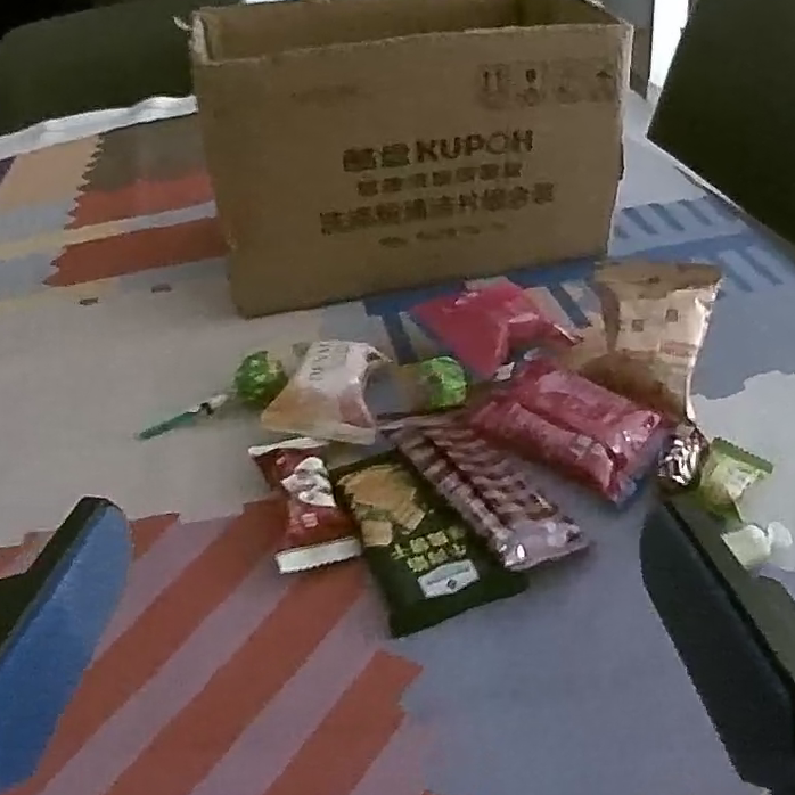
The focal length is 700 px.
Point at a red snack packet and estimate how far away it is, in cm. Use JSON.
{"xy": [484, 327], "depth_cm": 33.3}
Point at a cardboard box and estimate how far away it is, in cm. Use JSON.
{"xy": [408, 137], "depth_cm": 34.9}
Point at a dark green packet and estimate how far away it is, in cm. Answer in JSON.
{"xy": [434, 570], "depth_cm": 24.1}
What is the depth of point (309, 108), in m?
0.33
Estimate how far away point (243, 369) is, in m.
0.33
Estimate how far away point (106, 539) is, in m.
0.10
